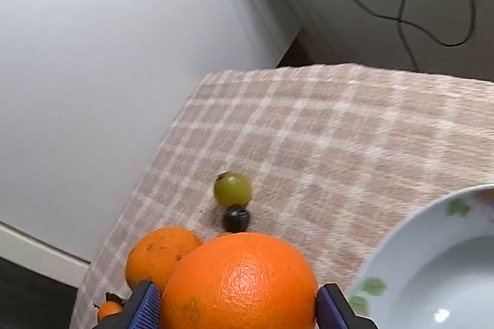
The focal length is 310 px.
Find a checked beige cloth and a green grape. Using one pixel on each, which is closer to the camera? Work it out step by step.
Checked beige cloth: at (342, 150), depth ≈ 24.1 cm
Green grape: at (233, 188), depth ≈ 26.9 cm
Comparison: 24.1 < 26.9
Answer: checked beige cloth
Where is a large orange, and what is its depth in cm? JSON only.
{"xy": [238, 301], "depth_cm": 10.2}
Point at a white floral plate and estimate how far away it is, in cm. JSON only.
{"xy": [492, 287], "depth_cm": 12.6}
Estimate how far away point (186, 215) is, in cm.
32.3
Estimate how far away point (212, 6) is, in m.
0.442
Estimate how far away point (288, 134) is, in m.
0.286
